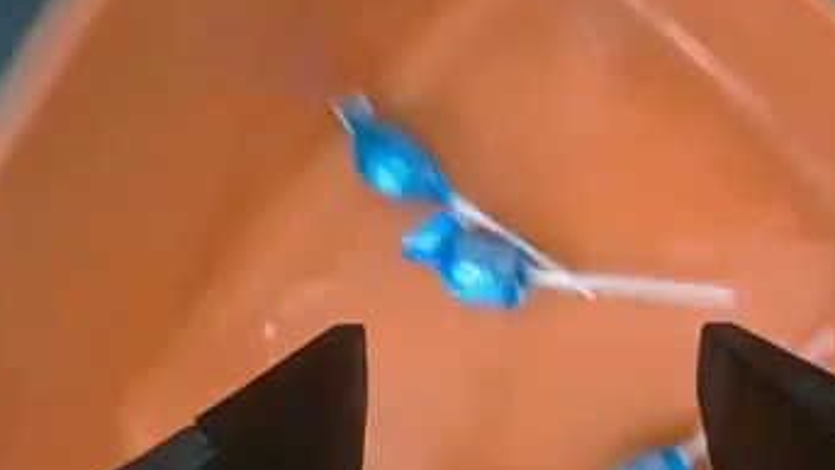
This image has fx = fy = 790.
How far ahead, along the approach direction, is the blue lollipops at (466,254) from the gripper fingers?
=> ~10.8 centimetres
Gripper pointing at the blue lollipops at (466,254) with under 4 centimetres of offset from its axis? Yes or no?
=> yes
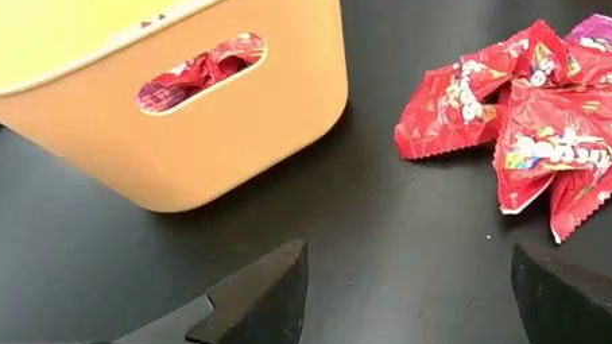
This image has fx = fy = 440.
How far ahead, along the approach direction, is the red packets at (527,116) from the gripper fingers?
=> ~12.5 centimetres
